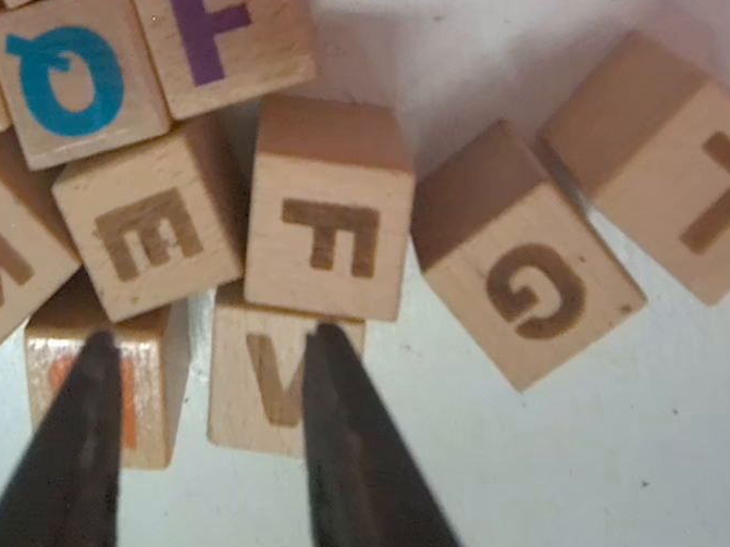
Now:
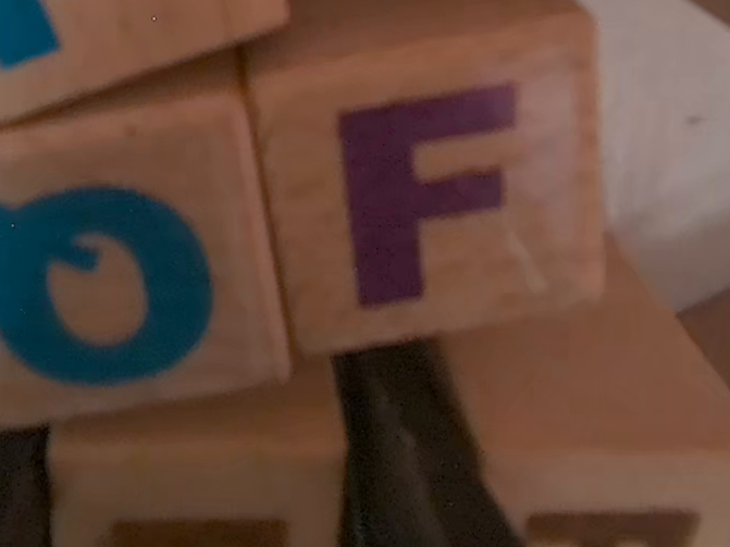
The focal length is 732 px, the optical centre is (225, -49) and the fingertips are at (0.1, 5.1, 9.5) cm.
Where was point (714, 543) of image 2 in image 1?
[392, 234]
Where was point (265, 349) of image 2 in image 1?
[153, 110]
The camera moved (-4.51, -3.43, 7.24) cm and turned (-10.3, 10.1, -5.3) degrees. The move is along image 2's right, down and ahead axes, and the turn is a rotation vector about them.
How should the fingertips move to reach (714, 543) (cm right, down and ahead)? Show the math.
Match in image 1: (392, 234)
Lens distortion: small
Corrected for the turn = (392, 234) rotated by (10.3, -10.1, 5.3) degrees = (236, 94)
Parallax in x = 236 - 714 = -478 px
Pixels from centre = 236 - 225 = 11 px
Depth = (focal length × move right - pixels from centre × move ahead) / parallax = (732 × (-4.51) - 11 × 7.24) / (-478) = (-3301.32 - 79.64) / (-478) = -3380.96 / (-478) = 7.1 cm
Right of the camera ≈ 4.8 cm
Down from the camera ≈ 5.4 cm
From the fingertips = (right, down, depth) - fingertips = (4.8, 5.4, 7.1) - (0.1, 5.1, 9.5) = (4.7, 0.3, -2.4) cm
Would closing now pinch that exact spot? maybe
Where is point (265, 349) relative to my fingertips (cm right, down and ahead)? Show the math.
Match in image 1: (153, 110)
Lens distortion: small
Corrected for the turn = (153, 110) rotated by (10.3, -10.1, 5.3) degrees = (13, -34)
Parallax in y = -34 - 349 = -383 px
Pixels from centre = -34 - (-49) = 15 px
Depth = (focal length × move down - pixels from centre × move ahead) / parallax = (732 × (-3.43) - 15 × 7.24) / (-383) = (-2510.76 - 108.6) / (-383) = -2619.36 / (-383) = 6.8 cm
Right of the camera ≈ 0.4 cm
Down from the camera ≈ 3.5 cm
From the fingertips = (right, down, depth) - fingertips = (0.4, 3.5, 6.8) - (0.1, 5.1, 9.5) = (0.3, -1.6, -2.7) cm
Would closing now pinch that exact spot? no
